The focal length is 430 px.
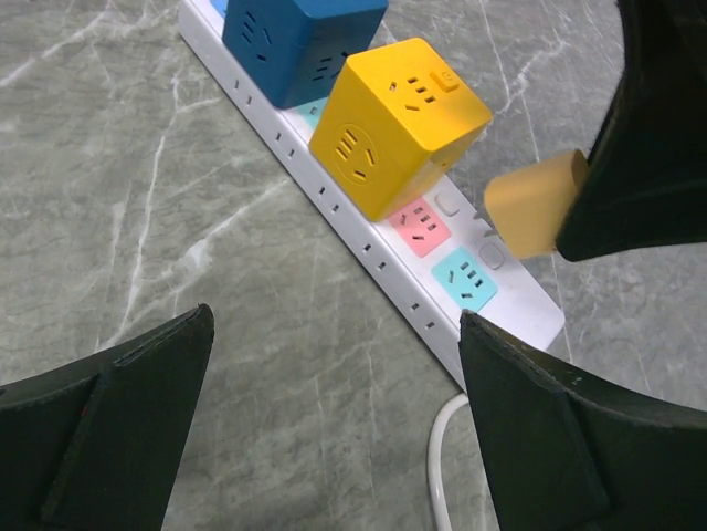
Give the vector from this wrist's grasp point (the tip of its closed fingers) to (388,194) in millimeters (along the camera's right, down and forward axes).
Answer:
(24, -54, 62)

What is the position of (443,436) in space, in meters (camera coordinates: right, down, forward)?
(0.050, 0.092, 0.237)

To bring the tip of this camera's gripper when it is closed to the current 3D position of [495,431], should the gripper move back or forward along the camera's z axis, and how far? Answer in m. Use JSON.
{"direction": "back", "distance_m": 0.038}

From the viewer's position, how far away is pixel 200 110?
26.1 cm

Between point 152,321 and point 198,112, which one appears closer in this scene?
point 152,321

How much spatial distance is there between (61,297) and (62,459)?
14.0 centimetres

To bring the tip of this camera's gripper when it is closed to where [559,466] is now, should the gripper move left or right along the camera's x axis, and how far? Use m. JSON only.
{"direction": "right", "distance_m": 0.043}

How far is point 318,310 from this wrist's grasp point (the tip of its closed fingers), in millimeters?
89

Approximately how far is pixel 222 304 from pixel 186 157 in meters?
0.089

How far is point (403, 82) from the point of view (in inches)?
7.89

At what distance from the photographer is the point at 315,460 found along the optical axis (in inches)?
8.05

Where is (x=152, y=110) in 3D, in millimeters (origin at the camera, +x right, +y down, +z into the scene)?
(-115, -91, 247)

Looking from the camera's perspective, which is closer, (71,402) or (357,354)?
(71,402)

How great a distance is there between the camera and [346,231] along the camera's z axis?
248mm

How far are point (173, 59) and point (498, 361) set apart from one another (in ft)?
0.874

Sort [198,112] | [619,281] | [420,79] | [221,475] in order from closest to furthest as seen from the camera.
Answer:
[221,475] < [420,79] < [198,112] < [619,281]

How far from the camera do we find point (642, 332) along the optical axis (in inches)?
13.66

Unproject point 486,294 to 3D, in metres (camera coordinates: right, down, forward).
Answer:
(0.076, 0.015, 0.245)

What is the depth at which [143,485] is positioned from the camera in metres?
0.102

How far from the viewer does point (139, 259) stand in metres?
0.209

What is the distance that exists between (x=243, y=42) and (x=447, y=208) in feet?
0.486

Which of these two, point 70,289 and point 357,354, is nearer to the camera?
point 70,289

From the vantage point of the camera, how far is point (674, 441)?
0.049 meters

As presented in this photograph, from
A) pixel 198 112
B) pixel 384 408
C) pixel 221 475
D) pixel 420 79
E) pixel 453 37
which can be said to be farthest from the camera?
pixel 453 37

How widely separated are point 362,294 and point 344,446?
0.084 m

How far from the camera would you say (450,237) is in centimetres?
25.4

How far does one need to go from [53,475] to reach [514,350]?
98 millimetres
